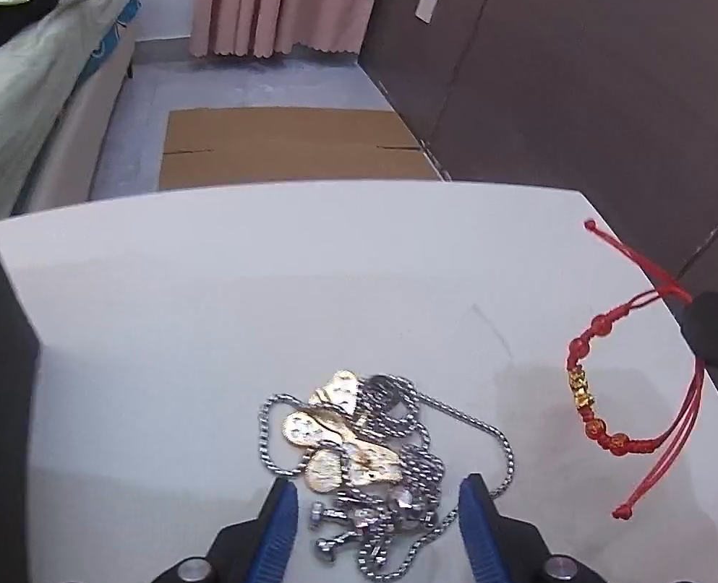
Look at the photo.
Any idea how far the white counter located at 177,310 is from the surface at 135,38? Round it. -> 163 cm.
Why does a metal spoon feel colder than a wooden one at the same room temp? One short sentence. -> Metal conducts heat away from your hand faster than wood does.
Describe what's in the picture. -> A gripper is over a white surface holding a tangled silver chain with gold-coloured pieces and a red cord bracelet, with a cardboard sheet and a pink curtain in the background.
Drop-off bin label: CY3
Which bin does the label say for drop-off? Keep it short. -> Bin CY3
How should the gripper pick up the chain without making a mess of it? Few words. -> Grip gently, lift slowly, avoid snagging.
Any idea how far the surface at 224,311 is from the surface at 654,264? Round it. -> 64 cm.
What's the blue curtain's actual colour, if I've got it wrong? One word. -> Pink
